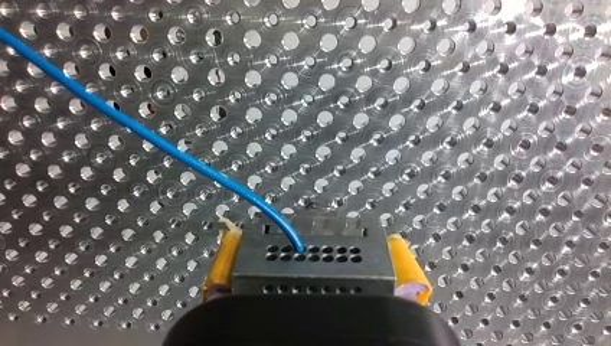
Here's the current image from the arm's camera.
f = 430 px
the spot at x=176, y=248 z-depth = 28 cm
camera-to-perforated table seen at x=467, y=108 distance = 23 cm
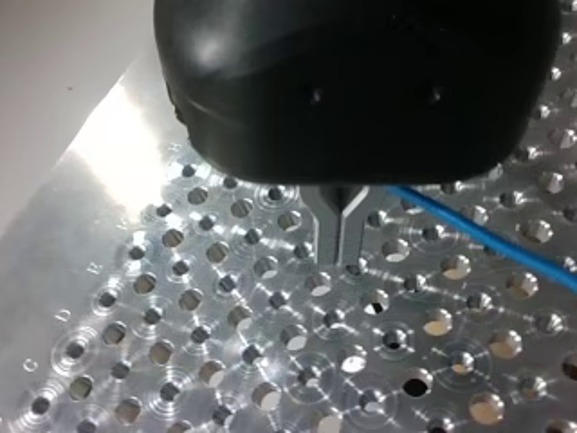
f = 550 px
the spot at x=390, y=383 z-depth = 16 cm
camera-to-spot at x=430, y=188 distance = 19 cm
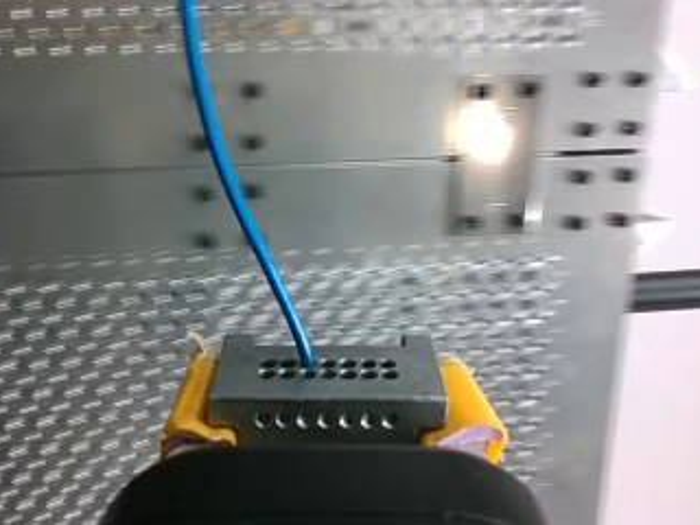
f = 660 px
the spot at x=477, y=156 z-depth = 42 cm
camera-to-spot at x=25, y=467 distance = 43 cm
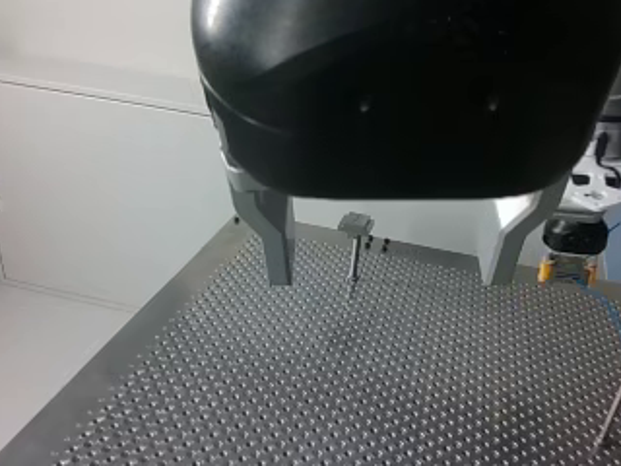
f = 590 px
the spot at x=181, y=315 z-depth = 80 cm
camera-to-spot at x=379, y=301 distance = 86 cm
